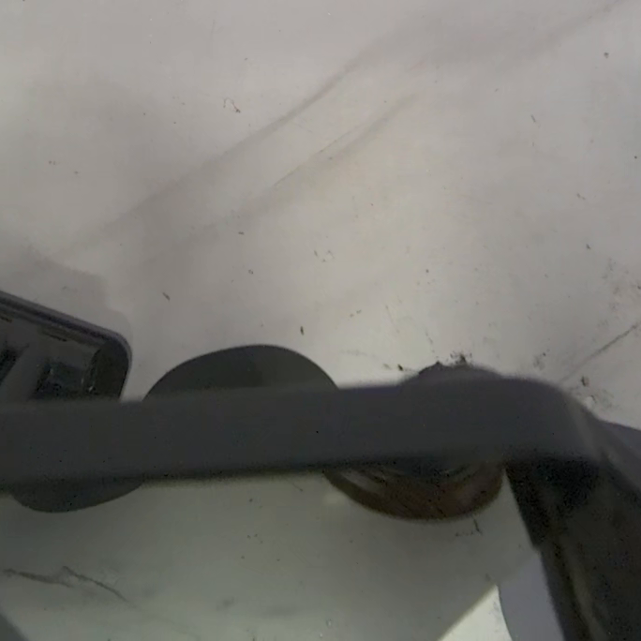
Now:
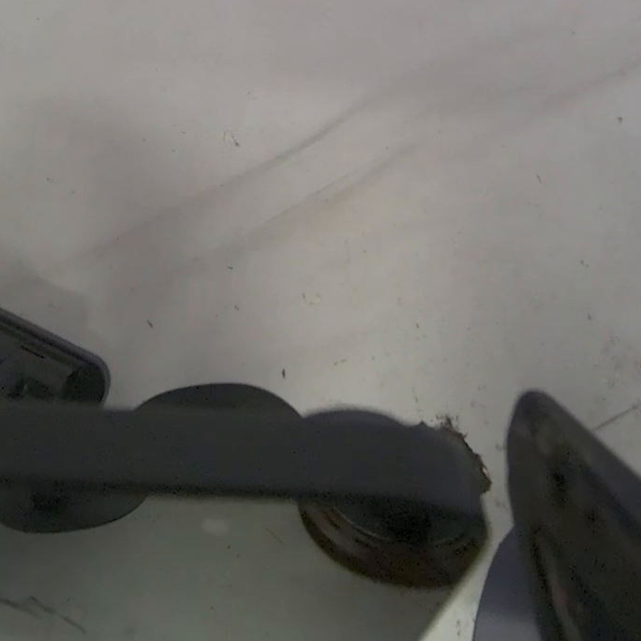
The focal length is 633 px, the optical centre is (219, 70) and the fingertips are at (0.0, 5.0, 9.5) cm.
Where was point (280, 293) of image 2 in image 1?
[293, 253]
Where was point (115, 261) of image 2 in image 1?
[126, 238]
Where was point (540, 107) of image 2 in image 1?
[530, 49]
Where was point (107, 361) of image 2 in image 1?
[127, 336]
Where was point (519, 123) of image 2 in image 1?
[511, 66]
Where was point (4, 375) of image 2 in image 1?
[29, 362]
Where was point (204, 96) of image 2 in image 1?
[201, 65]
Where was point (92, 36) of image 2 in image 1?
[81, 13]
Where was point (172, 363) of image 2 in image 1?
[192, 331]
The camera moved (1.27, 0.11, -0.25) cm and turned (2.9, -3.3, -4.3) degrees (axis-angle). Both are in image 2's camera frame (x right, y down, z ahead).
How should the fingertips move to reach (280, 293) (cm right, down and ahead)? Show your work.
In image 1: (293, 253)
Lens distortion: small
Corrected for the turn = (293, 253) rotated by (-2.9, 3.3, 4.3) degrees = (316, 296)
Disparity in x = 316 - 280 = 36 px
Pixels from centre = 316 - 219 = 97 px
Depth = (focal length · move right - pixels from centre · move ahead) / disparity = (633 · 1.27 - 97 · (-0.25)) / 36 = (803.91 - (-24.25)) / 36 = 828.16 / 36 = 23.0 cm
Right of the camera ≈ 2.2 cm
Down from the camera ≈ 7.6 cm
Offset = (right, down, depth) - fingertips = (2.2, 7.6, 23.0) - (0.0, 5.0, 9.5) = (2.2, 2.6, 13.5) cm
Between the fingers? no
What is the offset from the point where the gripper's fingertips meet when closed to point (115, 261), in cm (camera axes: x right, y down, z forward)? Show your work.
In image 1: (126, 238)
Lens distortion: small
Corrected for the turn = (126, 238) rotated by (-2.9, 3.3, 4.3) degrees = (148, 265)
Disparity in x = 148 - 115 = 33 px
Pixels from centre = 148 - 219 = -71 px
Depth = (focal length · move right - pixels from centre · move ahead) / disparity = (633 · 1.27 - (-71) · (-0.25)) / 33 = (803.91 - 17.75) / 33 = 786.16 / 33 = 23.8 cm
Right of the camera ≈ -3.9 cm
Down from the camera ≈ 6.7 cm
Offset = (right, down, depth) - fingertips = (-3.9, 6.7, 23.8) - (0.0, 5.0, 9.5) = (-3.9, 1.7, 14.3) cm
Between the fingers? no
